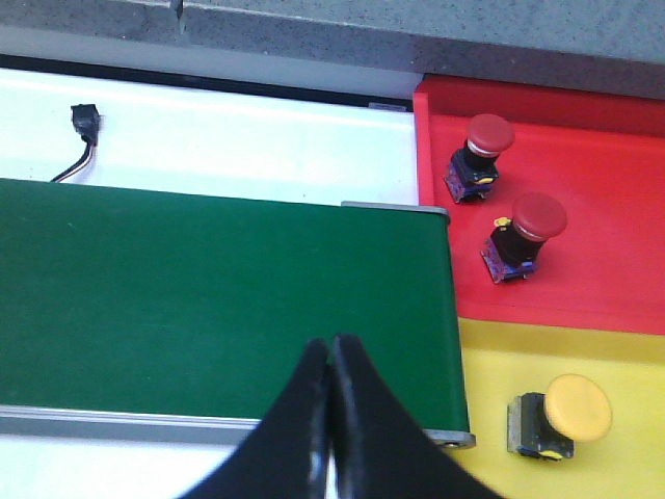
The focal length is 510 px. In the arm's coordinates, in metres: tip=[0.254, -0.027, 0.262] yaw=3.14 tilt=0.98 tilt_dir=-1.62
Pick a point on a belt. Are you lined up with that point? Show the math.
Belt: at (208, 301)
Where the gripper would land if lowered straight down: below the picture
Error right in the picture ~ -0.068 m
Error up in the picture ~ 0.110 m
Picture right, in the arm's axes = (cos(yaw), sin(yaw)) = (cos(3.14), sin(3.14)) = (-1.000, 0.002)
Picture up, in the arm's axes = (-sin(yaw), cos(yaw)) = (-0.002, -1.000)
Move = error right * picture right + error up * picture up = -0.068 * (-1.000, 0.002) + 0.110 * (-0.002, -1.000) = (0.068, -0.110) m
Goal = tip + move = (0.254, -0.027) + (0.068, -0.110) = (0.322, -0.137) m
Length of the move = sqrt(0.068**2 + (-0.110)**2) = 0.129 m
Lined up (within 0.02 m)? 0.129 >= 0.02, so no
